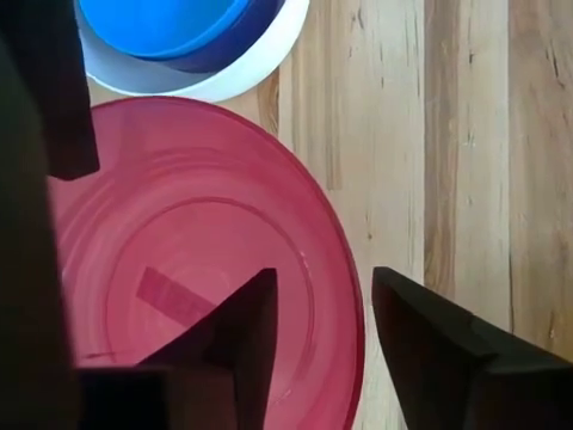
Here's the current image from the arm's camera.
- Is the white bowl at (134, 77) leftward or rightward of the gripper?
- Left
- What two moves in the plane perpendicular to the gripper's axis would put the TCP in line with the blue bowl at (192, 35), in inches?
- 3 inches left and 3 inches up
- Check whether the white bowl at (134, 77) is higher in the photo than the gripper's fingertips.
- Yes
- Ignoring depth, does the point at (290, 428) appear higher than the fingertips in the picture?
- No
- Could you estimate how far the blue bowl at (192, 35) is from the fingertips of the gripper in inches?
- 6 inches
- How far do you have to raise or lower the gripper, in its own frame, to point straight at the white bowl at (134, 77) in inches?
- 2 inches up
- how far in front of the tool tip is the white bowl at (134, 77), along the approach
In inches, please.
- 5 inches
